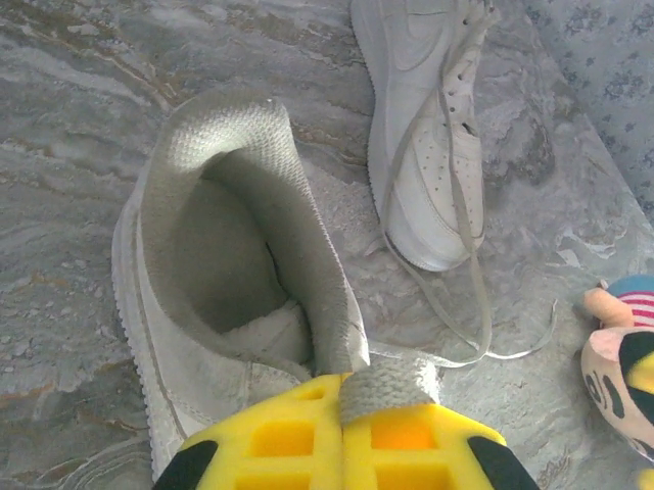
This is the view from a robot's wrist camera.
> What distance is pixel x=484, y=304 from the camera at (centimeters)? Roughly is fine. Don't use digits.
Thirty-one centimetres.
> I'm wondering how far pixel x=155, y=31 is from pixel x=484, y=304. (Unit: centimeters) Roughly is fine. Don't use digits.
Thirty centimetres.
> Ranking pixel x=368, y=147 and pixel x=223, y=455 by distance from the camera, which comes out farther?
Pixel x=368, y=147.
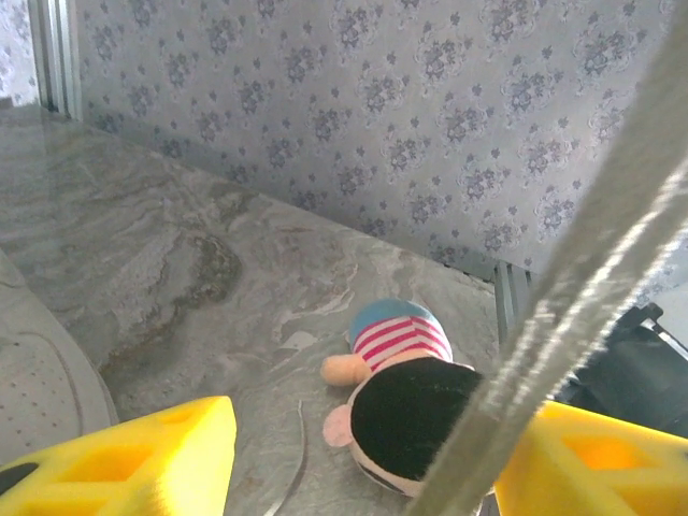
> What distance is pixel x=386, y=476 from the camera at (centimeters)? Roughly is fine. Don't use digits.
Twenty-five centimetres.
> I'm wondering how far pixel x=439, y=118 is from pixel x=97, y=49. (Unit: centimeters) Roughly is fine. Don't use digits.
Fifty-one centimetres.
> Ranking pixel x=439, y=118 and pixel x=487, y=345 by distance from the camera, which comes out farther?
Pixel x=439, y=118.
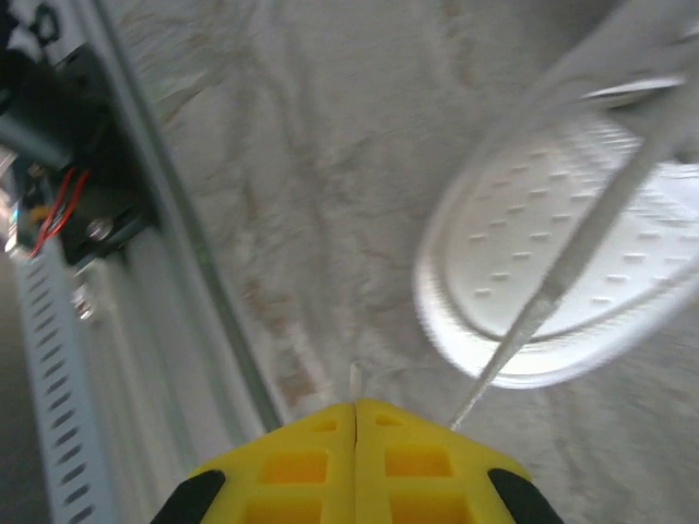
> What distance is pixel x=615, y=231 from the camera at (centimeters)? Roughly is fine. Don't use digits.
Thirteen centimetres.
> I'm wondering how far pixel x=199, y=178 is from pixel x=512, y=314. (Unit: centimeters) Roughly is fine. Don't use digits.
Twenty-one centimetres.
> Ranking pixel x=308, y=197 and pixel x=670, y=214 by distance from the camera, which comes out farther?
Pixel x=308, y=197.
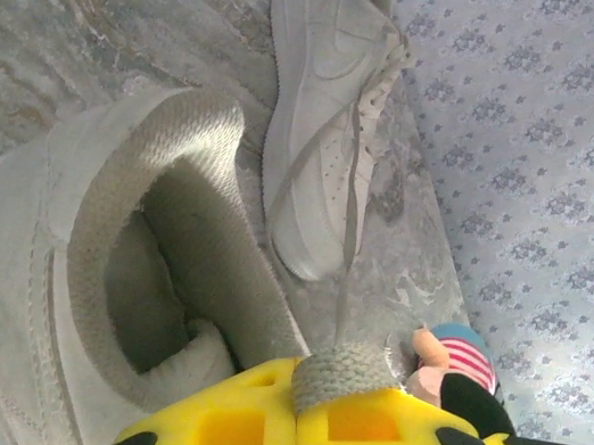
> What distance is pixel x=109, y=68 from the camera at (centimeters)? Roughly is fine. Don't use digits.
Twenty-four centimetres.
> I'm wondering how far pixel x=109, y=68 is from pixel x=428, y=415. (Unit: centimeters) Roughly is fine. Don't use digits.
Twenty-four centimetres.
> Ranking pixel x=155, y=282 and pixel x=60, y=174 by distance from the camera, which comes out farther?
Pixel x=155, y=282.
